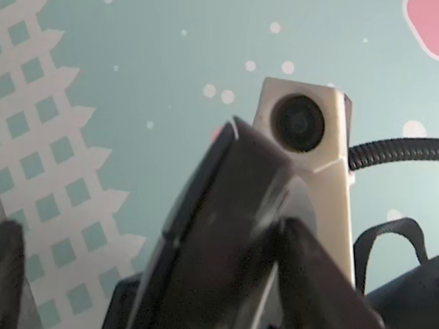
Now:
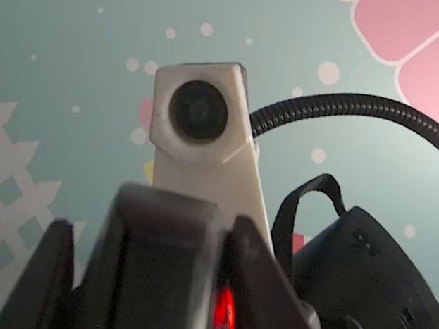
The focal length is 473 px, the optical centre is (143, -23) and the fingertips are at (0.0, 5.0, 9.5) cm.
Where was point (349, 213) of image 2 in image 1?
[431, 261]
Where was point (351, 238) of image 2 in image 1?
[432, 285]
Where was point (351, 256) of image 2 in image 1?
[430, 302]
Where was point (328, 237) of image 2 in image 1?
[406, 282]
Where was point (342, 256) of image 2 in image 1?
[420, 299]
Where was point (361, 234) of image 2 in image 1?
out of view
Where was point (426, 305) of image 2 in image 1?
out of view
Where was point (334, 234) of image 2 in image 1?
[413, 278]
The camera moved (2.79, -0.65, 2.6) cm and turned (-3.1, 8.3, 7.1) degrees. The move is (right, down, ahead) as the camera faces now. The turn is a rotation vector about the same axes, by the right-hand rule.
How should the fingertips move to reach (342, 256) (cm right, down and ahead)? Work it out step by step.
Same point in image 1: (420, 299)
Lens distortion: small
Without the rotation = (420, 299) rotated by (3.1, -8.3, -7.1) degrees = (359, 213)
Shift in y = 213 - 256 = -43 px
Pixels from centre = 213 - (-23) = 236 px
Depth = (focal length · move down - pixels from centre · move ahead) / shift = (473 · (-0.65) - 236 · 2.6) / (-43) = (-307.45 - 613.6) / (-43) = -921.05 / (-43) = 21.4 cm
Right of the camera ≈ 9.0 cm
Down from the camera ≈ 11.8 cm
From the fingertips = (right, down, depth) - fingertips = (9.0, 11.8, 21.4) - (0.0, 5.0, 9.5) = (9.0, 6.8, 11.9) cm
Between the fingers? no
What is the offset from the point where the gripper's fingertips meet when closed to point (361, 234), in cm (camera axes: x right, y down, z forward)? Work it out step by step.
Same point in image 1: out of view, so can't triangulate
Depth ≈ 20.9 cm
Right of the camera ≈ 9.6 cm
Down from the camera ≈ 10.6 cm
From the fingertips = (right, down, depth) - fingertips = (9.6, 10.6, 20.9) - (0.0, 5.0, 9.5) = (9.6, 5.6, 11.4) cm
Between the fingers? no
